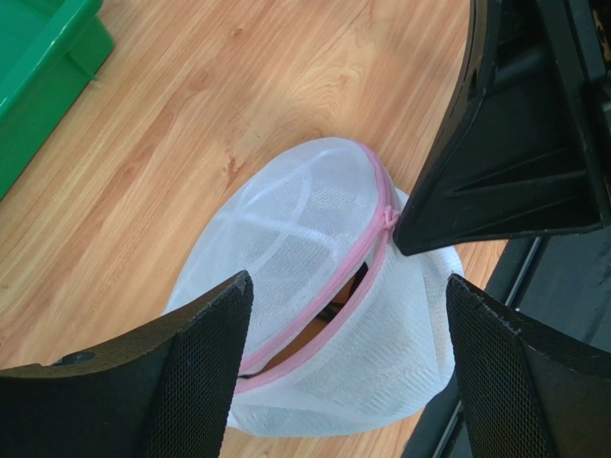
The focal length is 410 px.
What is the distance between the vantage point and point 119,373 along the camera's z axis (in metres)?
0.069

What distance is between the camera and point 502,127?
13.1cm

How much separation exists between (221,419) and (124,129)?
0.848 feet

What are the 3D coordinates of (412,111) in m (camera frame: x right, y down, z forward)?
(0.084, -0.092, 0.316)

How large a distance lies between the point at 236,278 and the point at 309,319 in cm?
4.0

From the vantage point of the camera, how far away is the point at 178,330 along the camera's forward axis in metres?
0.095

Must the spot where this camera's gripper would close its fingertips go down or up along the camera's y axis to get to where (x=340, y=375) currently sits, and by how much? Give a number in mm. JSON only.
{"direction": "down", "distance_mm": 43}

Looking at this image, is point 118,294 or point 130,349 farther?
point 118,294

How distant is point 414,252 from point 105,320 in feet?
0.728

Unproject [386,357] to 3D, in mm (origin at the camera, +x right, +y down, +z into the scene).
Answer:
(36, 57, 181)

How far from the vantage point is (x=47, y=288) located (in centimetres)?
29.7

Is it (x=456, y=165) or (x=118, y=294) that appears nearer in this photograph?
(x=456, y=165)

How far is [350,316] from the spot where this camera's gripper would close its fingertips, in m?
0.025

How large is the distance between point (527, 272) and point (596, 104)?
0.221 m

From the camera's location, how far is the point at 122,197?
12.11 inches

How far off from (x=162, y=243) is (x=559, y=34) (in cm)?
26.7

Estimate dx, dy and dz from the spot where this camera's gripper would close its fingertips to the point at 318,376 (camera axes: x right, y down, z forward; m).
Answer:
(-0.010, 0.041, 0.024)

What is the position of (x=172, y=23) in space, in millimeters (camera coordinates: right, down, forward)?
(-101, -158, 331)

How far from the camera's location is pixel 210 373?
0.358 feet

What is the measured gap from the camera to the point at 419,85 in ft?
1.049

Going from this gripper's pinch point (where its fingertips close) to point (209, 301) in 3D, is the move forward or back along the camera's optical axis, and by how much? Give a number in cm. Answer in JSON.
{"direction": "back", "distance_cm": 3.2}

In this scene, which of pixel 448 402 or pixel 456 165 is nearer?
pixel 456 165

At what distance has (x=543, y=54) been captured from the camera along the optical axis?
0.355 ft

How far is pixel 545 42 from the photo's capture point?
4.18 inches

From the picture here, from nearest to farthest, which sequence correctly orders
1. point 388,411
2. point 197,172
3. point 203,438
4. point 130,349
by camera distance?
point 130,349 < point 203,438 < point 388,411 < point 197,172

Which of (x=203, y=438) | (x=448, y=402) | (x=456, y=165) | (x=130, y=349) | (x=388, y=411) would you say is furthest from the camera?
(x=448, y=402)

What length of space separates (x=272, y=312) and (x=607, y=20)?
0.494 ft
